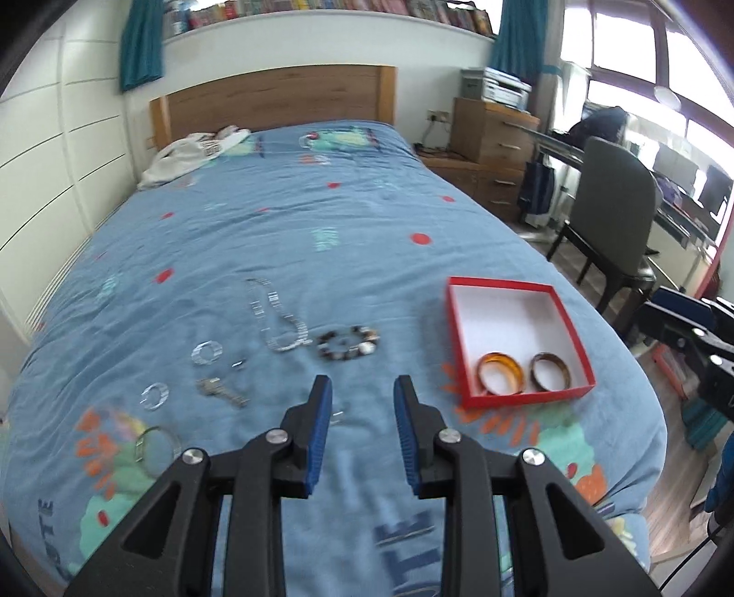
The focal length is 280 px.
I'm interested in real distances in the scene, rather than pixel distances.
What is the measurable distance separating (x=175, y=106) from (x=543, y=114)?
2.416 metres

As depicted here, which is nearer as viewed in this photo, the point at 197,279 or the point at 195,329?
the point at 195,329

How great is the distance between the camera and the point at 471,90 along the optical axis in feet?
4.393

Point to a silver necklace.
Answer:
(275,316)

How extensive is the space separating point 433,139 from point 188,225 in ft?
5.787

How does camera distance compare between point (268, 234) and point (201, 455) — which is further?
point (268, 234)

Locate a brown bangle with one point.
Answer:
(551, 370)

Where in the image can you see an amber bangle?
(500, 372)

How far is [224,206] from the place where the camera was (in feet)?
2.318

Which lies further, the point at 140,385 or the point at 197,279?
the point at 197,279

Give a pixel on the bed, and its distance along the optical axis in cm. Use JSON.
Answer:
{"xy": [321, 221], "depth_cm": 63.1}

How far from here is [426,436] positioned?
0.078 metres

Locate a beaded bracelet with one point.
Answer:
[349,344]

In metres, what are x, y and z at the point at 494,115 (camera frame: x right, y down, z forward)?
(0.801, -1.178, 1.277)

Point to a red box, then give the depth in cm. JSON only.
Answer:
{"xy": [567, 321], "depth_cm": 36.4}

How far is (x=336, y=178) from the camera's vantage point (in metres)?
0.874

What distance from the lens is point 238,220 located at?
62.9 centimetres

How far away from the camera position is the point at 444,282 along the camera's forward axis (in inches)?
18.71

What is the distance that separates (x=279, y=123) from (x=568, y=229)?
166.0cm

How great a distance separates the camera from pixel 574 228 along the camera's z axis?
92.6 centimetres

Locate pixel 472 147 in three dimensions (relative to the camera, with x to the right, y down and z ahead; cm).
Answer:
(70.8, -104.3, 150.6)

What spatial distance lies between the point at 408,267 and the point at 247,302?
0.286m

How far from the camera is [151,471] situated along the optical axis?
0.225 m
